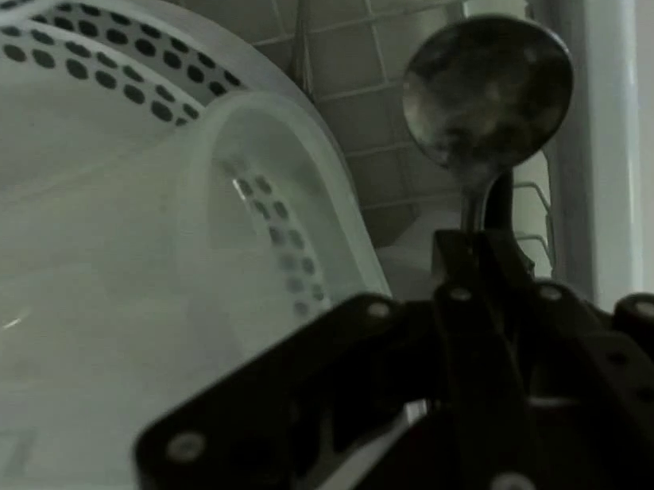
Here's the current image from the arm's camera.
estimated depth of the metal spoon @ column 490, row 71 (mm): 156
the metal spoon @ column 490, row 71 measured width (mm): 42
